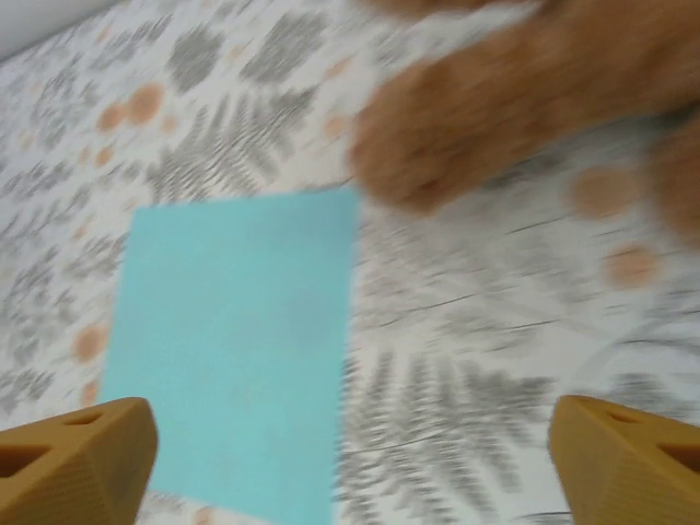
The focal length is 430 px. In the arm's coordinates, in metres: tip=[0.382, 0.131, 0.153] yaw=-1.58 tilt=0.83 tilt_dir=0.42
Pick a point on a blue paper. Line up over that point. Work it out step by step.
Blue paper: at (230, 334)
Going straight down, the gripper lands at: (467, 398)
Offset right in the image ≈ -0.147 m
Offset up in the image ≈ 0.039 m
Image right, in the arm's axes = (cos(yaw), sin(yaw)) = (cos(-1.58), sin(-1.58)) = (-0.009, -1.000)
Image up, in the arm's axes = (-sin(yaw), cos(yaw)) = (1.000, -0.009)
Move = offset right * image right + offset up * image up = -0.147 * (-0.009, -1.000) + 0.039 * (1.000, -0.009) = (0.040, 0.147) m
Goal = tip + move = (0.382, 0.131) + (0.040, 0.147) = (0.422, 0.278) m
Distance to move = sqrt(0.040^2 + 0.147^2) = 0.152 m
Lined up to begin with (within 0.02 m)? 0.152 >= 0.02, so no
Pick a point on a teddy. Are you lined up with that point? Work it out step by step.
Teddy: at (582, 65)
Going straight down, the gripper lands at: (467, 398)
Offset right in the image ≈ 0.067 m
Offset up in the image ≈ 0.132 m
Image right, in the arm's axes = (cos(yaw), sin(yaw)) = (cos(-1.58), sin(-1.58)) = (-0.009, -1.000)
Image up, in the arm's axes = (-sin(yaw), cos(yaw)) = (1.000, -0.009)
Move = offset right * image right + offset up * image up = 0.067 * (-0.009, -1.000) + 0.132 * (1.000, -0.009) = (0.131, -0.068) m
Goal = tip + move = (0.382, 0.131) + (0.131, -0.068) = (0.513, 0.063) m
Distance to move = sqrt(0.131^2 + (-0.068)^2) = 0.148 m
Lined up (within 0.02 m)? 0.148 >= 0.02, so no
